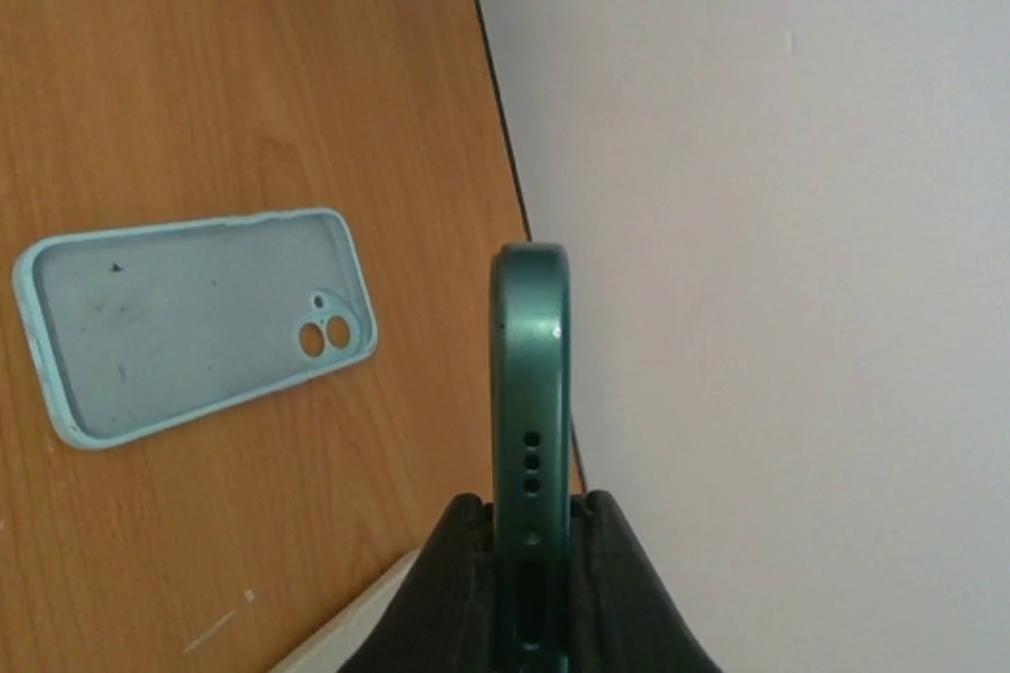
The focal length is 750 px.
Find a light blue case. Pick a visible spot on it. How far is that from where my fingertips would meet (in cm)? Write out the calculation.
Where the fingertips would meet: at (526, 520), depth: about 9.6 cm
Light blue case: at (167, 324), depth: about 29.0 cm
Ahead = object depth - fingertip depth = 29.0 - 9.6 = 19.4 cm
Right of the fingertips: about -13.6 cm
Down from the fingertips: about -0.9 cm
Distance = sqrt(ahead^2 + right^2 + down^2) = sqrt(19.4^2 + (-13.6)^2 + (-0.9)^2) = 23.7 cm
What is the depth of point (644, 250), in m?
0.50
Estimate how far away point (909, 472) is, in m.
0.42
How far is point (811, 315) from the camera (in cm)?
44.5
